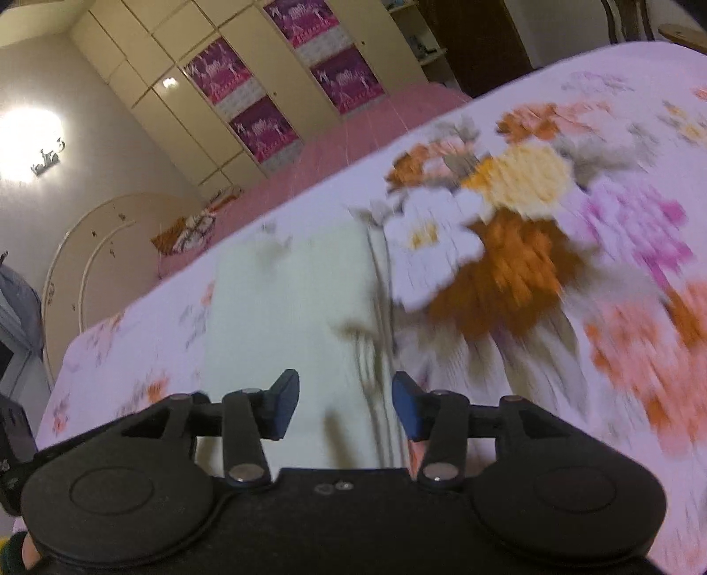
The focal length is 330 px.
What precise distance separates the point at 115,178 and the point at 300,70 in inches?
60.60

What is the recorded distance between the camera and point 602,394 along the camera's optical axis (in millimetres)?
131

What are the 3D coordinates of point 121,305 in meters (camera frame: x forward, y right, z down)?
(1.491, -1.235, 0.021)

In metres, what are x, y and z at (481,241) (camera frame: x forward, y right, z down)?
(0.251, 0.110, -0.049)

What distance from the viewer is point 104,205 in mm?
1551

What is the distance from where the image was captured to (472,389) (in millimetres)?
182

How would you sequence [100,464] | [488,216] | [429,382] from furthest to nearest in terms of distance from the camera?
[488,216], [429,382], [100,464]

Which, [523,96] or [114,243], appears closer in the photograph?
[523,96]

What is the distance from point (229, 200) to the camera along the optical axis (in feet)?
8.034

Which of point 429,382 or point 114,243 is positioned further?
point 114,243

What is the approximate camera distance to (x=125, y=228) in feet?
5.471

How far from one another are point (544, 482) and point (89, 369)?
2.966ft

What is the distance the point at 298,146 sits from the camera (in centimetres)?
242.2

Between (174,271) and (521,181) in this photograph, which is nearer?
(521,181)

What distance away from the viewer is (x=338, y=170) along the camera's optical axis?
1.308m

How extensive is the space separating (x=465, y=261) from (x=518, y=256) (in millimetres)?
44

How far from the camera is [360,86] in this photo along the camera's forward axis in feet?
6.932

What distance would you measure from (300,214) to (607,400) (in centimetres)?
45.5

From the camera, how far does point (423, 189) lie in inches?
13.75

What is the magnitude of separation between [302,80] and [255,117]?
1.540 ft

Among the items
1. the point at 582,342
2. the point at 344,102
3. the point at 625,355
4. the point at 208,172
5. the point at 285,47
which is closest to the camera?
the point at 625,355

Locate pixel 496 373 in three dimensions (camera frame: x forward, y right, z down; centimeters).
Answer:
(17.9, 8.8, 4.3)

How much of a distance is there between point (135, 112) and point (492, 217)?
298.0 cm
